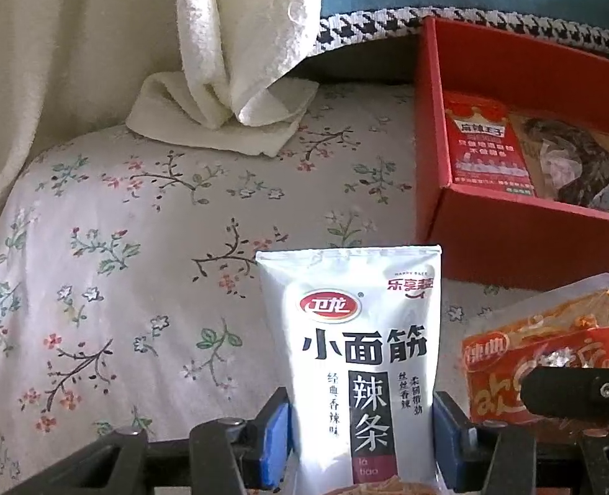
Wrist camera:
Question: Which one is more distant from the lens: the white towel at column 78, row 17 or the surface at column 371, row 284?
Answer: The white towel at column 78, row 17.

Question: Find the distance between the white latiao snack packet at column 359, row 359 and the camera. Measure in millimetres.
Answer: 145 millimetres.

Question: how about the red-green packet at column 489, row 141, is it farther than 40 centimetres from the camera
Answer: No.

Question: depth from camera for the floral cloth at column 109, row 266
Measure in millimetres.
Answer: 247 millimetres.

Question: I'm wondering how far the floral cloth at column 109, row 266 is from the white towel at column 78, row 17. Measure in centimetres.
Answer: 16.6 centimetres.

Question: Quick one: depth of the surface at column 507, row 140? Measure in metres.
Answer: 0.298 metres.

